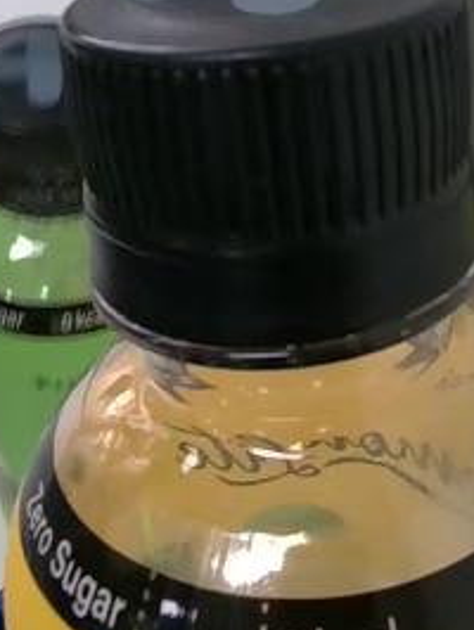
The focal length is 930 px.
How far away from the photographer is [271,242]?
0.247ft

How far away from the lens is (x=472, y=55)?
0.224 m

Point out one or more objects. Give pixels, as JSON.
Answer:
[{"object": "yellow bottle", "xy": [323, 595]}]

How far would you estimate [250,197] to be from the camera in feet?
0.242

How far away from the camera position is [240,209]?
74 millimetres
